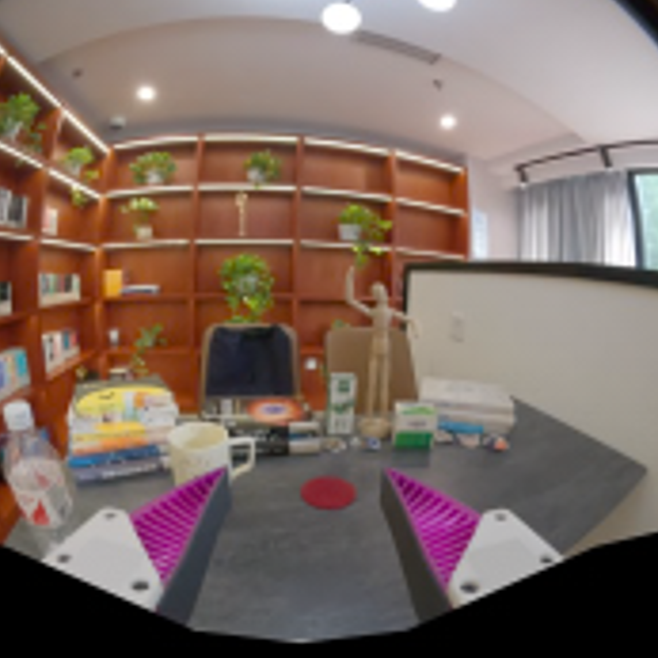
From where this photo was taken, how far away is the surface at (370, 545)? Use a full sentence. Looking through the camera, the surface at (370, 545) is about 1.2 ft away.
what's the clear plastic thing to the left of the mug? a bottle
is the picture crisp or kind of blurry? kind of blurry
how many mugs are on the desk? one
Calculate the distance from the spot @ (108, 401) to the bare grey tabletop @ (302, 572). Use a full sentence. The Euclidean distance from the spot @ (108, 401) to the bare grey tabletop @ (302, 572) measures 1.5 ft.
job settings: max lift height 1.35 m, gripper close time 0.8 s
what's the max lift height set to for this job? 1.35 m
